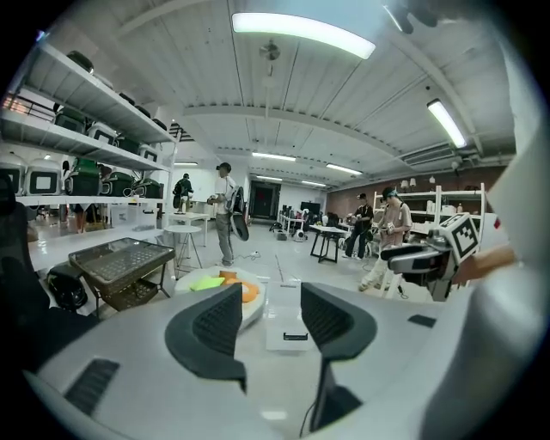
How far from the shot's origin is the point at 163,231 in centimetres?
144.7

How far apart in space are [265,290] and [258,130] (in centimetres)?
331.6

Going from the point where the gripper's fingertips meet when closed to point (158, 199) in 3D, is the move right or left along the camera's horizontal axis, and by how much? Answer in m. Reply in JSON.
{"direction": "left", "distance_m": 1.427}

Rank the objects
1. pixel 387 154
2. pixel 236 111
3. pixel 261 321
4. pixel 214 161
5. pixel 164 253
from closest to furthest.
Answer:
pixel 164 253, pixel 261 321, pixel 236 111, pixel 387 154, pixel 214 161

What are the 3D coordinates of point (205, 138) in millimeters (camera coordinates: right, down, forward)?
(-1892, -2280, 3071)

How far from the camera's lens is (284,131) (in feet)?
8.977

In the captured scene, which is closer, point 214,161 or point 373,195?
point 373,195

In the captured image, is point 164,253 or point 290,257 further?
point 290,257

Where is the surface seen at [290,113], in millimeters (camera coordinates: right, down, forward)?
(328, -1967, 1984)

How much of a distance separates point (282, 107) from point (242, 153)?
2.332 m

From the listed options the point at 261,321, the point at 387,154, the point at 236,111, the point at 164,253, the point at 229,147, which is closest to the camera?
the point at 164,253

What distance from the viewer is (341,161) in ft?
12.579

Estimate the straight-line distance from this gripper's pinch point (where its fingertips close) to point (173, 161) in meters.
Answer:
2.120

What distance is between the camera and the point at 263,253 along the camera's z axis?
2.973 metres

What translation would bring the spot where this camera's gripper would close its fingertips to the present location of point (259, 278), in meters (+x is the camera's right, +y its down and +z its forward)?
(-0.217, 0.837, 1.727)

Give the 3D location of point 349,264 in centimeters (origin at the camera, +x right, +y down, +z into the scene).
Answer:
(177.0, 104.1, 267.6)

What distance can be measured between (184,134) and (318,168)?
200.70 inches

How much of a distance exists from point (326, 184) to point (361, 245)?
9.439 ft

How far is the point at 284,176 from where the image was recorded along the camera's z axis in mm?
4861

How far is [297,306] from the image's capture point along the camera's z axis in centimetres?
126.5

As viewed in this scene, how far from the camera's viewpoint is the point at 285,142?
10.509ft

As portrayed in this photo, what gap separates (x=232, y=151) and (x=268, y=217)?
3019 mm

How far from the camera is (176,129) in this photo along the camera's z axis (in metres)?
3.651

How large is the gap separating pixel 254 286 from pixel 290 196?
4494 millimetres

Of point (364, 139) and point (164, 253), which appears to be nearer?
point (164, 253)

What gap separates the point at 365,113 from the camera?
160.4 centimetres

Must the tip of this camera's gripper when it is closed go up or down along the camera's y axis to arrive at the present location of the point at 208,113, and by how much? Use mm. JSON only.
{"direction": "up", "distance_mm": 2035}
